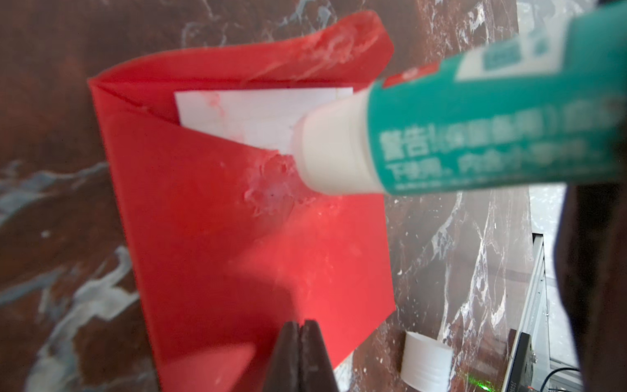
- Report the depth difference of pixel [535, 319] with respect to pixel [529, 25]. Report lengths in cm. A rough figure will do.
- Roughly 7 centimeters.
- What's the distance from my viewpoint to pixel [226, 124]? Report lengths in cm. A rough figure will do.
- Roughly 8 centimeters.
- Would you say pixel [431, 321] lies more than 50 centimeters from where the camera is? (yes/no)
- No.
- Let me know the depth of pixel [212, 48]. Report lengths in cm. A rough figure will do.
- Roughly 8 centimeters.
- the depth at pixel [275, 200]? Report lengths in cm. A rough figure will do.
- Roughly 9 centimeters.
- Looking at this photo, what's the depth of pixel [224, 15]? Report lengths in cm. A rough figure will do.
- Roughly 8 centimeters.
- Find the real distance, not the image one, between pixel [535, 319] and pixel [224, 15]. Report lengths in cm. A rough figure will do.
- Roughly 63 centimeters.
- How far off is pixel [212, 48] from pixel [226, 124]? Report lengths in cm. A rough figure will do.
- Roughly 2 centimeters.
